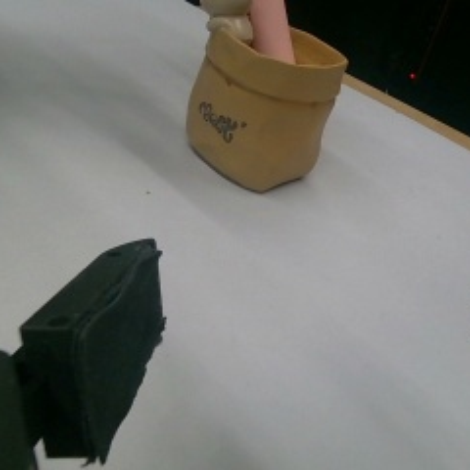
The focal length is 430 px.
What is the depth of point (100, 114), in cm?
28.0
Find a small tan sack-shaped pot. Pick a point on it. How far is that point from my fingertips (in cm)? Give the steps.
Where the fingertips would meet: at (318, 259), depth: about 11.2 cm
Small tan sack-shaped pot: at (261, 102), depth: about 21.8 cm
Forward = object depth - fingertip depth = 21.8 - 11.2 = 10.6 cm
Right of the fingertips: about -2.1 cm
Down from the fingertips: about -7.4 cm
Straight-line distance = sqrt(forward^2 + right^2 + down^2) = sqrt(10.6^2 + (-2.1)^2 + (-7.4)^2) = 13.1 cm
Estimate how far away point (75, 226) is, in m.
0.19
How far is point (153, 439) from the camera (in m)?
0.13
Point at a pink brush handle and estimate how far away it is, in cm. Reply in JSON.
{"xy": [269, 22], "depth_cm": 23.1}
